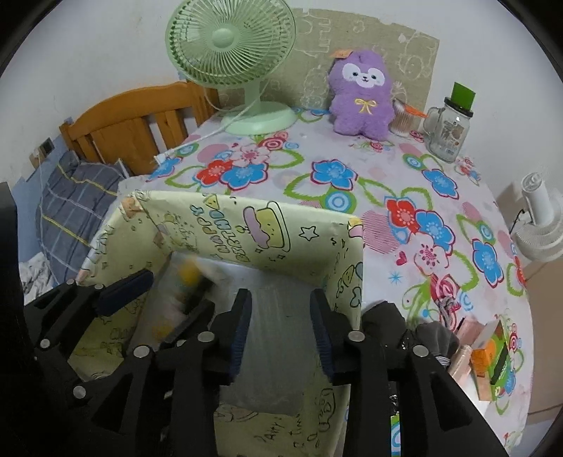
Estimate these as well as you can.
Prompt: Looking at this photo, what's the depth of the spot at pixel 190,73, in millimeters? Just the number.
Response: 276

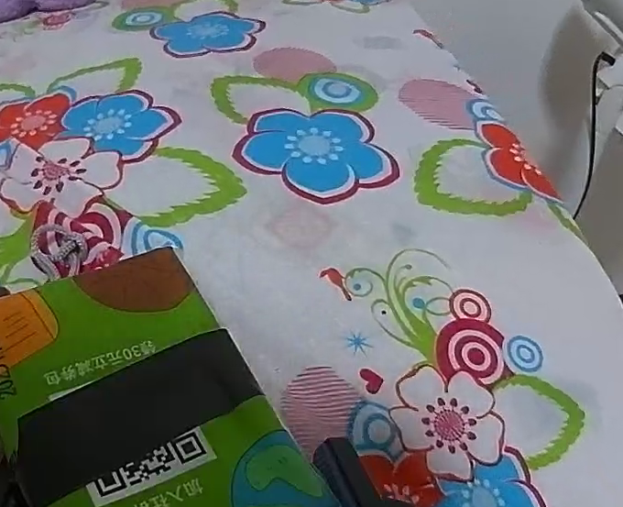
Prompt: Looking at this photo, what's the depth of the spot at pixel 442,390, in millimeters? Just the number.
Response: 188

